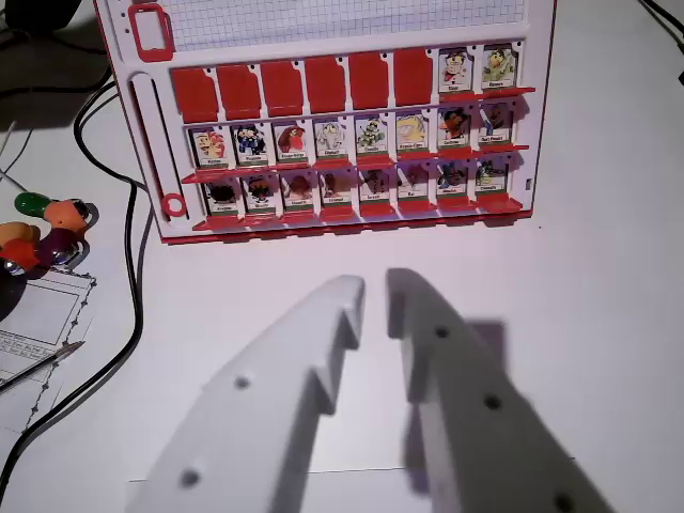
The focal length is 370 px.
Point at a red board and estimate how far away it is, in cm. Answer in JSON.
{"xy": [326, 90], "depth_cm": 26.8}
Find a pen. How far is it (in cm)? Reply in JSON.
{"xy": [67, 350], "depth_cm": 28.6}
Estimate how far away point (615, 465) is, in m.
0.235
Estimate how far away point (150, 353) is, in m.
0.283
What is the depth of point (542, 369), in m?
0.263
